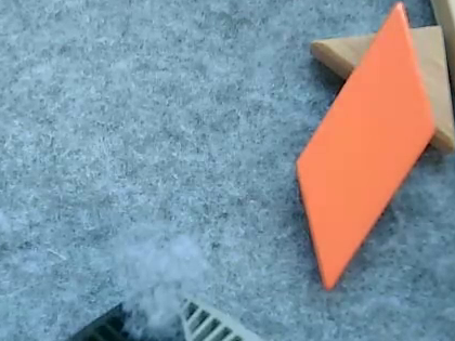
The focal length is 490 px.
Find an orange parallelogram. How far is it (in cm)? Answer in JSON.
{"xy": [365, 146], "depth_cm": 11.6}
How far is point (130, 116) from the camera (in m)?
0.14
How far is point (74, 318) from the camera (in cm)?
13.0
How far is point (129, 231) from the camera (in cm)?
13.2
